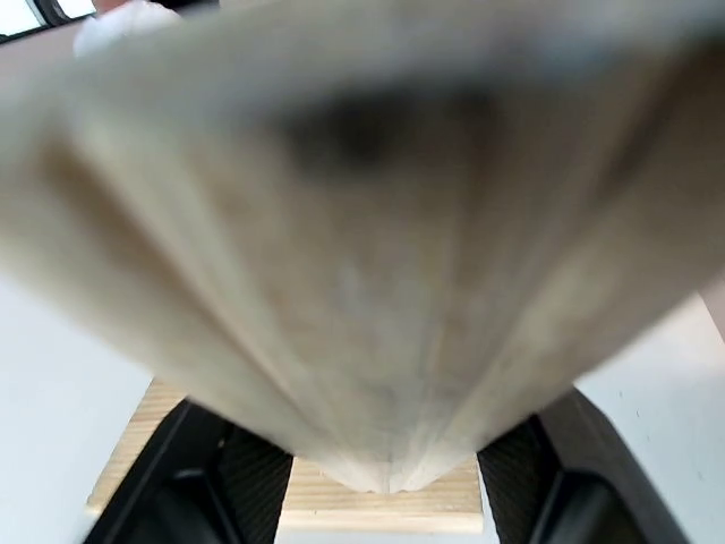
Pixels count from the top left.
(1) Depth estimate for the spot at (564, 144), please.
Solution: 32 mm
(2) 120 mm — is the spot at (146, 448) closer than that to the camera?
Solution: Yes
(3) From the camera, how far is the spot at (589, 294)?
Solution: 41 mm
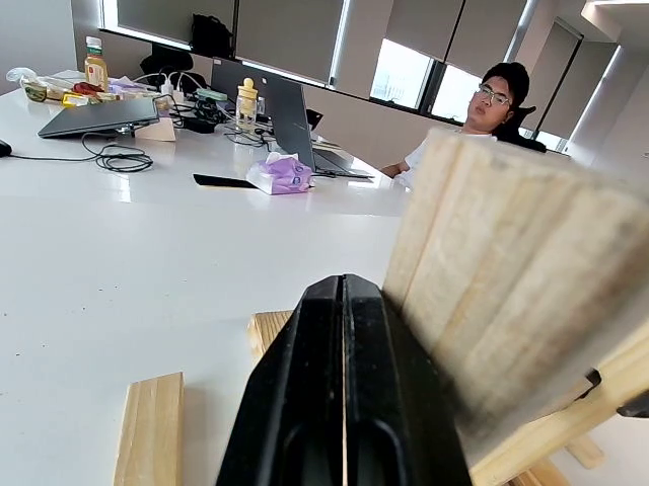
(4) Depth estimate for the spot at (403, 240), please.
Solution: 80 mm
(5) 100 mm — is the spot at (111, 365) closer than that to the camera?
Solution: No
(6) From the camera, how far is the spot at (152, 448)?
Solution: 188 mm
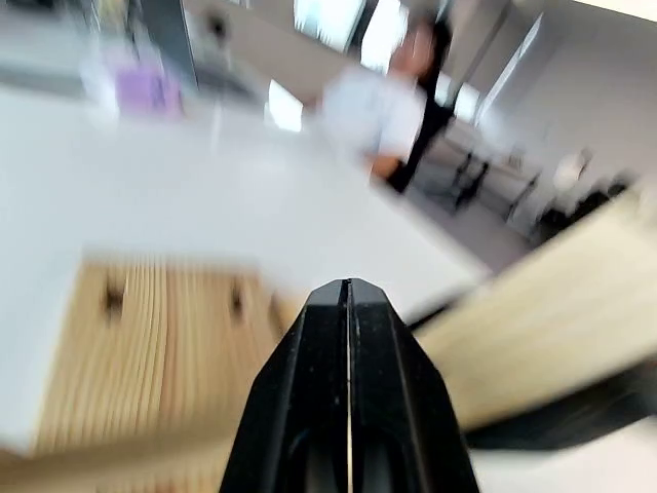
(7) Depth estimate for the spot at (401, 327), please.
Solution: 70 mm
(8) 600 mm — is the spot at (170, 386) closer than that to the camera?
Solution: Yes
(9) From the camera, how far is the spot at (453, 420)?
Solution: 56 mm
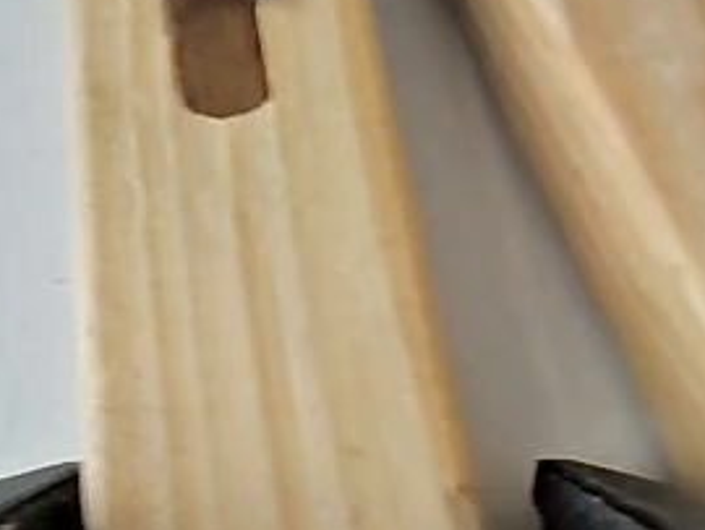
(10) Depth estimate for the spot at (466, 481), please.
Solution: 79 mm
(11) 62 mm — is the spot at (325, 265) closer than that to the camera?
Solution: No
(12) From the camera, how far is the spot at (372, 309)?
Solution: 88 mm
